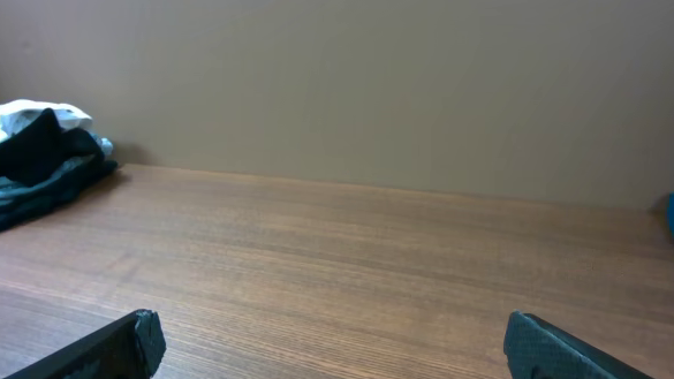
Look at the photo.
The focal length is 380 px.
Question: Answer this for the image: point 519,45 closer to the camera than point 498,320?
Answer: No

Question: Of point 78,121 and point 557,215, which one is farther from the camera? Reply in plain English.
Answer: The more distant is point 78,121.

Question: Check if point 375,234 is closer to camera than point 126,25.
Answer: Yes

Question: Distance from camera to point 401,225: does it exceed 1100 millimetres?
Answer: No

